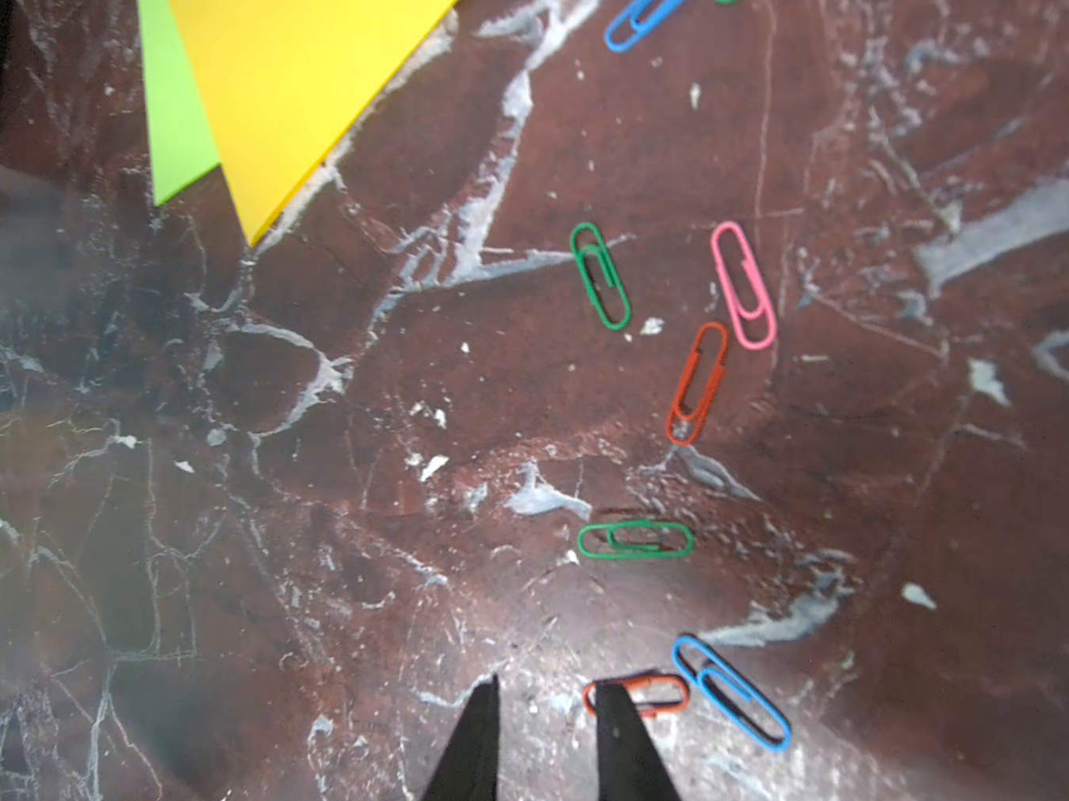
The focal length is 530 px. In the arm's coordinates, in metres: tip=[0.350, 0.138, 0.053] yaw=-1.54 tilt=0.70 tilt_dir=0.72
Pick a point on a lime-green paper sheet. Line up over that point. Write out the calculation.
Lime-green paper sheet: pixel (173, 107)
Spot straight below the gripper: (628, 635)
Gap right in the picture ≈ -0.210 m
Gap up in the picture ≈ 0.184 m
Picture right, in the arm's axes = (cos(yaw), sin(yaw)) = (cos(-1.54), sin(-1.54)) = (0.031, -1.000)
Picture up, in the arm's axes = (-sin(yaw), cos(yaw)) = (1.000, 0.031)
Move = gap right × picture right + gap up × picture up = -0.210 × (0.031, -1.000) + 0.184 × (1.000, 0.031) = (0.177, 0.216) m
Goal = tip + move = (0.350, 0.138) + (0.177, 0.216) = (0.527, 0.354) m
Distance to move = √(0.177² + 0.216²) = 0.279 m
Lined up to begin with (within 0.02 m)? 0.279 ≥ 0.02, so no
